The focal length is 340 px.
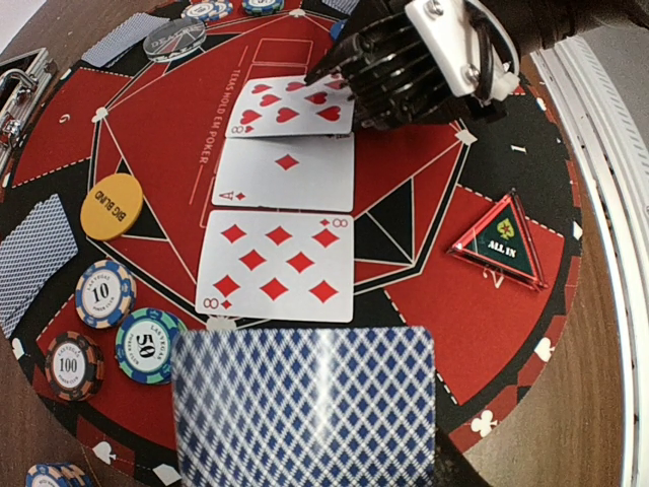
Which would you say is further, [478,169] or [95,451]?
[478,169]

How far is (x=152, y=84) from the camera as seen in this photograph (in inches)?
9.09

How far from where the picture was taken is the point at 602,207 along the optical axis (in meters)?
0.219

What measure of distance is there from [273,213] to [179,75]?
0.519ft

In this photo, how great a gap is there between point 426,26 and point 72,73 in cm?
34.5

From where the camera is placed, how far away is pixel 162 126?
0.215 meters

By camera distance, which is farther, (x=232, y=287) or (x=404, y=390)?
(x=232, y=287)

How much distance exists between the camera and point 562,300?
186 millimetres

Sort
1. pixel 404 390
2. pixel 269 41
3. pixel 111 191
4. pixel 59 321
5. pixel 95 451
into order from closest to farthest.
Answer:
pixel 404 390
pixel 95 451
pixel 59 321
pixel 111 191
pixel 269 41

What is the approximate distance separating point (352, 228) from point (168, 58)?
0.224 meters

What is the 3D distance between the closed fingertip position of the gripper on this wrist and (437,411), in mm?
91

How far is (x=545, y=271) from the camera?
0.629 ft

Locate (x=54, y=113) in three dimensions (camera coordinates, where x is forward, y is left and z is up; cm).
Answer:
(22.0, 25.5, 12.8)

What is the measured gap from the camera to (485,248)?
19.0 cm

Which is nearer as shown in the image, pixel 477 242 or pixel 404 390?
pixel 404 390

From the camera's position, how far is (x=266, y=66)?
240mm

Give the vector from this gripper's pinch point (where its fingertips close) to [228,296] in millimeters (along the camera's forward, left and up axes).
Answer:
(82, 57, 30)

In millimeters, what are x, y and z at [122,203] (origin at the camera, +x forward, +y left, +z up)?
(188, 135, 32)

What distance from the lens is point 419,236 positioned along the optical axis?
19.5 cm

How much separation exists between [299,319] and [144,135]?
17.4 cm

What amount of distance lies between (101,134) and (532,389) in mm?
347

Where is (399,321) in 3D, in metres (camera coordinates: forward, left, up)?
(0.177, -0.035, -0.036)

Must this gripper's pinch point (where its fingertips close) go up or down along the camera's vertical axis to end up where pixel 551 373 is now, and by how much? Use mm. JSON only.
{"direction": "down", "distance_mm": 21}

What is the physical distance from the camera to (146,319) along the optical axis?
0.159 metres

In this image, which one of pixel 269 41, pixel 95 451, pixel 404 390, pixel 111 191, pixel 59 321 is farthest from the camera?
pixel 269 41

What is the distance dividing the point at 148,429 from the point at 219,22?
0.335m

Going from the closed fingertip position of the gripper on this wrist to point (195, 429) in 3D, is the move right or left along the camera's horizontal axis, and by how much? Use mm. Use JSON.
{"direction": "left", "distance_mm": 27}
